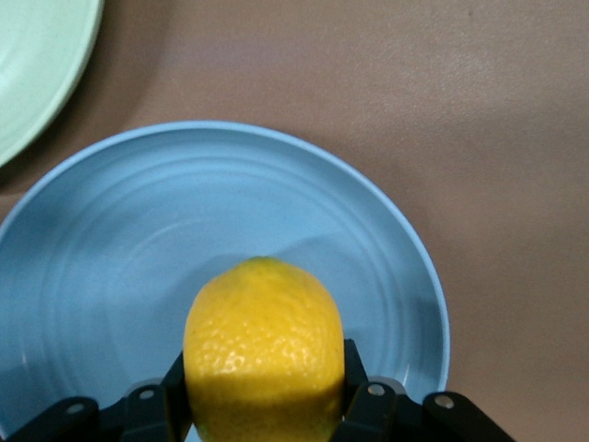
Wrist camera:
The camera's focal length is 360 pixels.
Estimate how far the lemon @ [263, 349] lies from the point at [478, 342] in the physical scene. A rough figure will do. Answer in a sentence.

It's about 5 inches.

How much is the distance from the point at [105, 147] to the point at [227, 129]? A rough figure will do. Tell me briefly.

Straight line: 2 inches.

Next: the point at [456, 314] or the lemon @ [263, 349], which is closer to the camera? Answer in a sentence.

The lemon @ [263, 349] is nearer.

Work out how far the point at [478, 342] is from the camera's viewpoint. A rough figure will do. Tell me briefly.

7 inches from the camera.

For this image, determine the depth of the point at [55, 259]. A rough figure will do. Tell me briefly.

6 inches, roughly.

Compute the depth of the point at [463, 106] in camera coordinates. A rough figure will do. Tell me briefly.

Maybe 6 inches.

